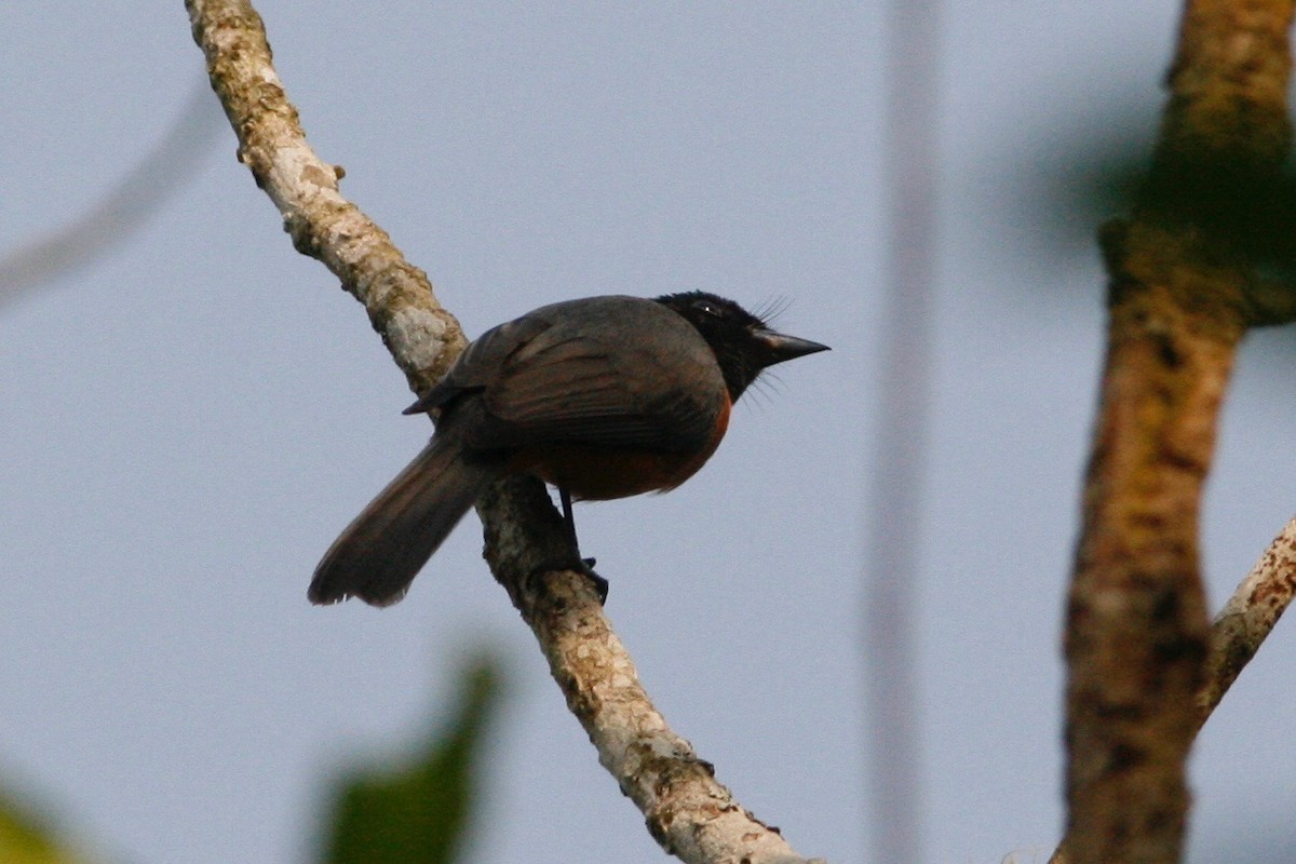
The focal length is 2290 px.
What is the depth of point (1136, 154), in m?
0.27
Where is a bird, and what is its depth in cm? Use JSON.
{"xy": [559, 420], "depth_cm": 61.2}
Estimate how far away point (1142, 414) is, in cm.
29.8
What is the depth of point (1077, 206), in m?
0.28
